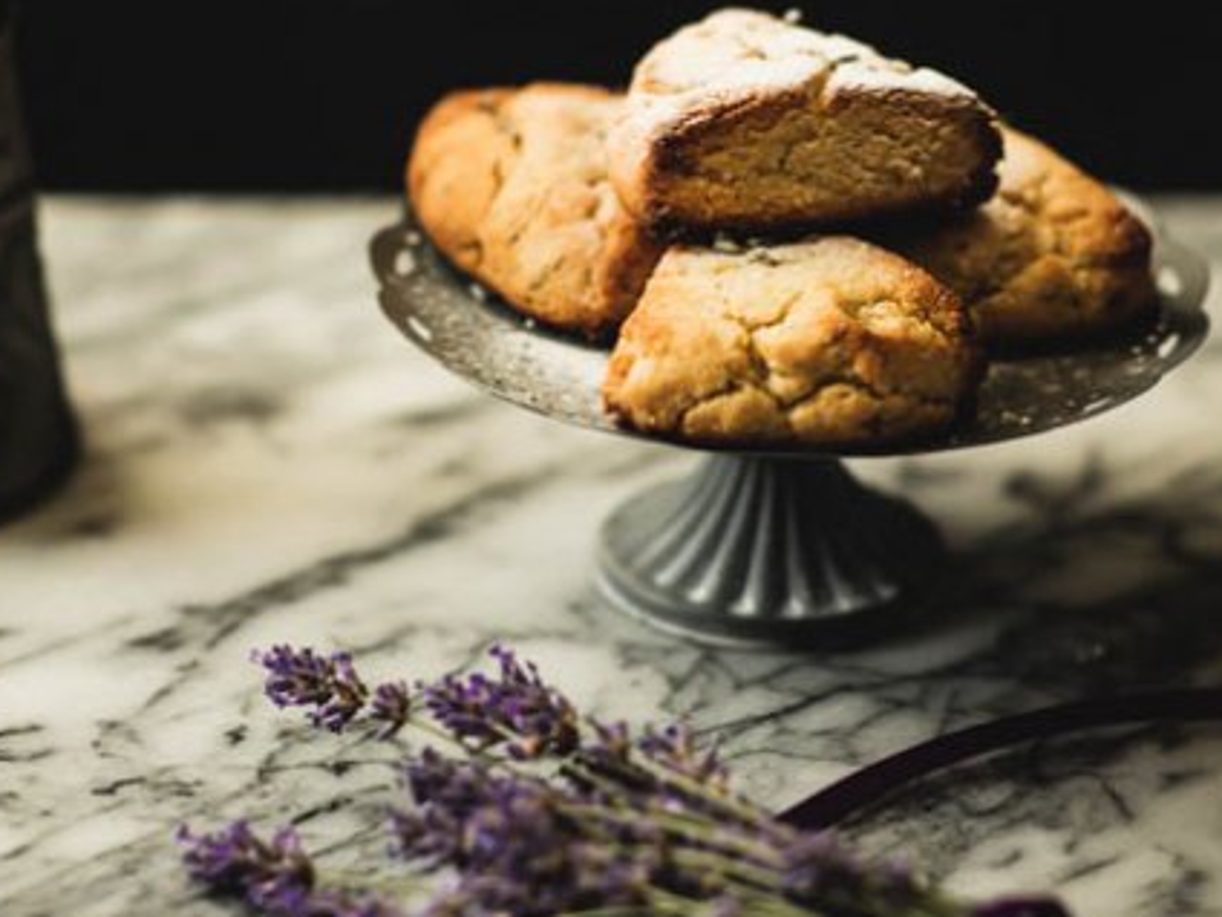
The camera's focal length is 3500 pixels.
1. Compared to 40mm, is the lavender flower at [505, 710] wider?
No
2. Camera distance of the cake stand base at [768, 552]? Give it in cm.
87.8cm
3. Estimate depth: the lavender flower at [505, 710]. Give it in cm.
75.5cm
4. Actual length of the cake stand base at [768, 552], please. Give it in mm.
86mm
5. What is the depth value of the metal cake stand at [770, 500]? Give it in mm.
877mm
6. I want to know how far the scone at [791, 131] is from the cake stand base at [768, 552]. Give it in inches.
4.8in
